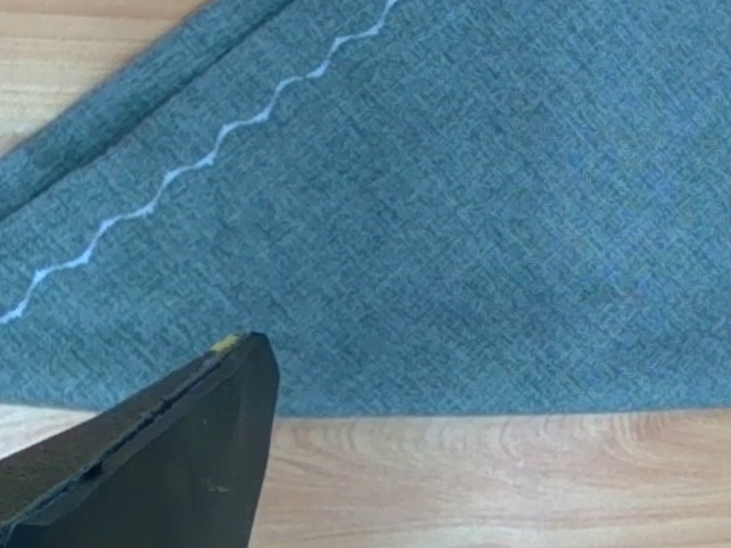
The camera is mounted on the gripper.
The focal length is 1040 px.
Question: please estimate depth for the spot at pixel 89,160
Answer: The depth is 32.5 cm.

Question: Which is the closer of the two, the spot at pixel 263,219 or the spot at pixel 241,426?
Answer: Looks like the spot at pixel 241,426.

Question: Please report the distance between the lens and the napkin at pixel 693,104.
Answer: Around 36.2 cm.

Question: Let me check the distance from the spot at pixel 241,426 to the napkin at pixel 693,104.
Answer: Roughly 27.4 cm in a straight line.

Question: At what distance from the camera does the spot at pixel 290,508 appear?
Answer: Its depth is about 34.5 cm.

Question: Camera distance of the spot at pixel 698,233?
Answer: Maybe 36.6 cm.

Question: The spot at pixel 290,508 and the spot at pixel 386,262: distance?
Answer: Just about 8.5 cm.

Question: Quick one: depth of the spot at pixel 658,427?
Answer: It's roughly 37.0 cm from the lens.

